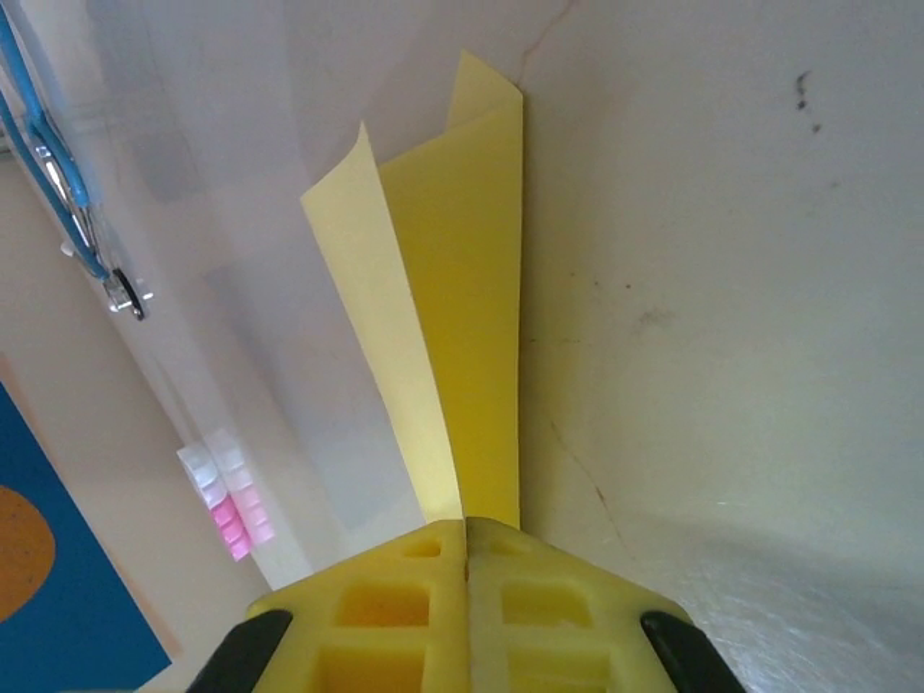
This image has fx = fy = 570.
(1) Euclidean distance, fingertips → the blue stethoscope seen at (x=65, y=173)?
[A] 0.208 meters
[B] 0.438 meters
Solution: B
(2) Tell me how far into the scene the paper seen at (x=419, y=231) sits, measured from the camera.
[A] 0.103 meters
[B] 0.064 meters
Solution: A
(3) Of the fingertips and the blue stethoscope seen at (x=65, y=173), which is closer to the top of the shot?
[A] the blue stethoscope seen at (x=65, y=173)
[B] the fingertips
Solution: A
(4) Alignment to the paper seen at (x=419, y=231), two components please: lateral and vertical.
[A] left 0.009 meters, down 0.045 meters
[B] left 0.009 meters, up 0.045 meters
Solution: B
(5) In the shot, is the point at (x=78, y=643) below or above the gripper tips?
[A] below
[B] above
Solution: A
